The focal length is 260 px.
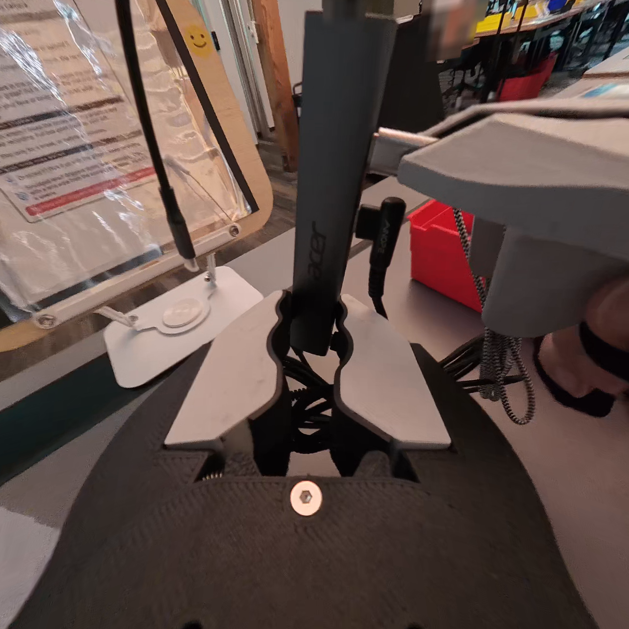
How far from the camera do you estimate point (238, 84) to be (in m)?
3.284

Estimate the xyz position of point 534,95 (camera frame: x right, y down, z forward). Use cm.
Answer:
(275.7, -274.5, 330.2)

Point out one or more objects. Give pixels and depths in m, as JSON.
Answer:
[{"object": "worktop", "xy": [580, 501], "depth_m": 0.208}, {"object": "grey hub", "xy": [340, 163], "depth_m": 0.076}, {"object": "black plug", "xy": [383, 235], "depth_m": 0.093}, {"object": "red bin", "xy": [439, 252], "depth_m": 0.335}, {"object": "tilted document stand", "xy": [102, 163], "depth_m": 0.243}]

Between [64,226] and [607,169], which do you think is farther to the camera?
[64,226]

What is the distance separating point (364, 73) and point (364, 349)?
0.075m

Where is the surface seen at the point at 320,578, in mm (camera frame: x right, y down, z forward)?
(1, 41, 41)

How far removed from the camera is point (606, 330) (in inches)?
2.64

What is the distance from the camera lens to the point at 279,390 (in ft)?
0.250

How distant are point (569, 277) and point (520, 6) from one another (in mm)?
4562

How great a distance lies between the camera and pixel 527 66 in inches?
130.64

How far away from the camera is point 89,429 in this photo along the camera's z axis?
1.015 feet

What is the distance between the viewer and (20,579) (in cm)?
22.2

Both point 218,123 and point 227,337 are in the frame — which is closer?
point 227,337

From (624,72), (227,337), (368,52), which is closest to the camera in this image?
(368,52)

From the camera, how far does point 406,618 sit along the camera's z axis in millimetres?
37

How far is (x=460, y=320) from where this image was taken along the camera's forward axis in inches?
13.58

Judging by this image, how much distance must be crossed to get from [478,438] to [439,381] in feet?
0.060

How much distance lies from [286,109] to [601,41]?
5490 millimetres
